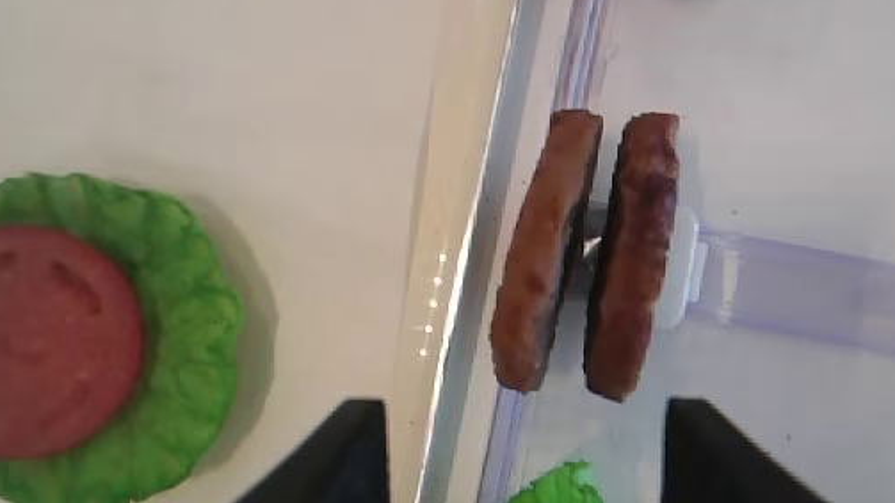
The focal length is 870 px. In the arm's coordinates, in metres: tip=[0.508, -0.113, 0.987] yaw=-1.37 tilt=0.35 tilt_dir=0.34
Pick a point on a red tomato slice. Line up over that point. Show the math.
Red tomato slice: at (48, 333)
Going straight down, the gripper lands at: (543, 355)
Offset right in the image ~ -0.169 m
Offset up in the image ~ 0.000 m
Image right, in the arm's axes = (cos(yaw), sin(yaw)) = (cos(-1.37), sin(-1.37)) = (0.199, -0.980)
Image up, in the arm's axes = (-sin(yaw), cos(yaw)) = (0.980, 0.199)
Move = offset right * image right + offset up * image up = -0.169 * (0.199, -0.980) + 0.000 * (0.980, 0.199) = (-0.034, 0.166) m
Goal = tip + move = (0.508, -0.113) + (-0.034, 0.166) = (0.474, 0.053) m
Distance to move = sqrt((-0.034)**2 + 0.166**2) = 0.169 m
Lined up already (within 0.02 m)? 0.169 >= 0.02, so no
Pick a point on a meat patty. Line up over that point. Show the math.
Meat patty: at (547, 242)
Going straight down, the gripper lands at: (543, 355)
Offset right in the image ~ 0.000 m
Offset up in the image ~ 0.031 m
Image right, in the arm's axes = (cos(yaw), sin(yaw)) = (cos(-1.37), sin(-1.37)) = (0.199, -0.980)
Image up, in the arm's axes = (-sin(yaw), cos(yaw)) = (0.980, 0.199)
Move = offset right * image right + offset up * image up = 0.000 * (0.199, -0.980) + 0.031 * (0.980, 0.199) = (0.030, 0.006) m
Goal = tip + move = (0.508, -0.113) + (0.030, 0.006) = (0.538, -0.107) m
Distance to move = sqrt(0.030**2 + 0.006**2) = 0.031 m
Lined up already (within 0.02 m)? 0.031 >= 0.02, so no
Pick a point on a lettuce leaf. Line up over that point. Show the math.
Lettuce leaf: at (148, 452)
Going straight down, the gripper lands at: (543, 355)
Offset right in the image ~ -0.138 m
Offset up in the image ~ -0.042 m
Image right, in the arm's axes = (cos(yaw), sin(yaw)) = (cos(-1.37), sin(-1.37)) = (0.199, -0.980)
Image up, in the arm's axes = (-sin(yaw), cos(yaw)) = (0.980, 0.199)
Move = offset right * image right + offset up * image up = -0.138 * (0.199, -0.980) + (-0.042) * (0.980, 0.199) = (-0.069, 0.127) m
Goal = tip + move = (0.508, -0.113) + (-0.069, 0.127) = (0.439, 0.014) m
Distance to move = sqrt((-0.069)**2 + 0.127**2) = 0.145 m
Lined up already (within 0.02 m)? 0.145 >= 0.02, so no
